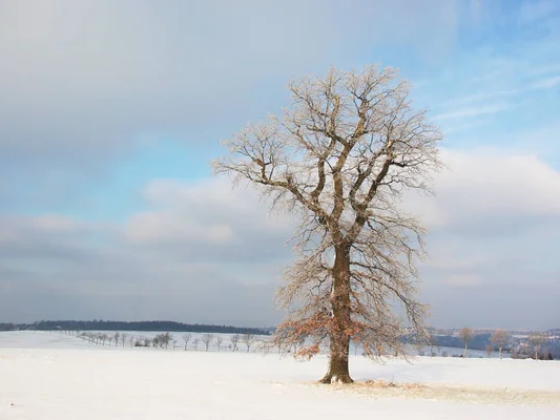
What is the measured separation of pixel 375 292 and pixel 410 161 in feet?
21.4

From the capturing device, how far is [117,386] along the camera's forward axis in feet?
67.9

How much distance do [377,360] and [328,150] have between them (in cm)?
1013

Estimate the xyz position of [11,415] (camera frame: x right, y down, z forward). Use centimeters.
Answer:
(-635, 485, 1219)

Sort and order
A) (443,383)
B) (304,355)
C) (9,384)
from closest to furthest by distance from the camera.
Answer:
(9,384)
(304,355)
(443,383)

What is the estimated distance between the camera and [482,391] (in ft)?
79.9

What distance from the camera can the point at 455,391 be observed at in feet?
77.5

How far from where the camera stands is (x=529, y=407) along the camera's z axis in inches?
707

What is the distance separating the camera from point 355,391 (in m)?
21.2

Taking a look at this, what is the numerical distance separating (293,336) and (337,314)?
90.5 inches

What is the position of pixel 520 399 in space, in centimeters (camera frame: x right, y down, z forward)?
(969, 763, 2079)

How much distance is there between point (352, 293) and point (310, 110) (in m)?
9.08

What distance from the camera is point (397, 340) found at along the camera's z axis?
23880mm

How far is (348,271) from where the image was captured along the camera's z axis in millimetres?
24644

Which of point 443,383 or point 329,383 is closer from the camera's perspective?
point 329,383

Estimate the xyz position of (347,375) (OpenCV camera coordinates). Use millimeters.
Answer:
(3164, 7773, 24269)

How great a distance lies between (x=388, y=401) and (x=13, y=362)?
2601cm

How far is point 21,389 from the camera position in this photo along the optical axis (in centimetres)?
1838

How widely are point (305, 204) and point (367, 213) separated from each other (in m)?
3.00

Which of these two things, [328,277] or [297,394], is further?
[328,277]

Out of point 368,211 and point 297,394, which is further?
point 368,211

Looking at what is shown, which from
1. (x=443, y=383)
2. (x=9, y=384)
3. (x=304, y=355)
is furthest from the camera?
(x=443, y=383)

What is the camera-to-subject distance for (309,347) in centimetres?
2369
